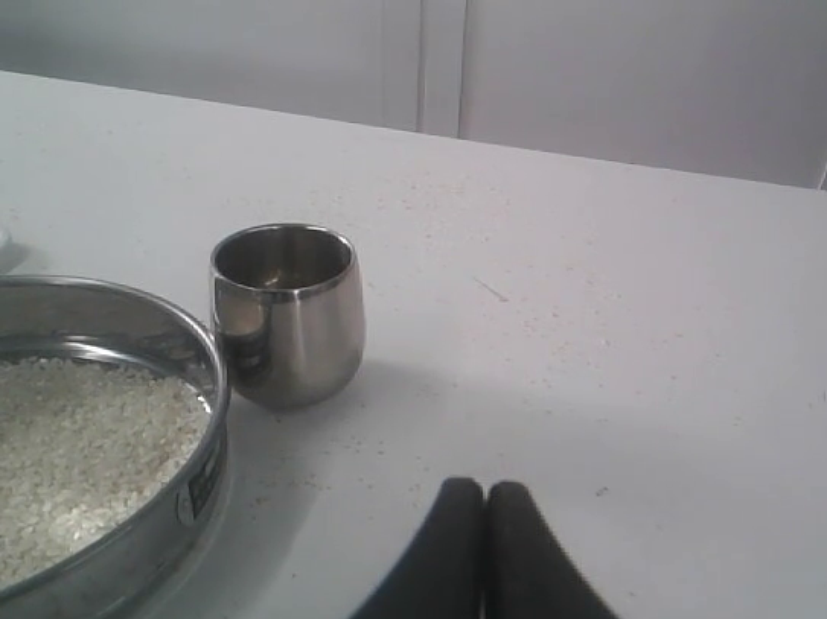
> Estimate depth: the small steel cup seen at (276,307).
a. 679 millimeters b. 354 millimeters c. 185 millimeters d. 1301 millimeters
b
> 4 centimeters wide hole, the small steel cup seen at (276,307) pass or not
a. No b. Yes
a
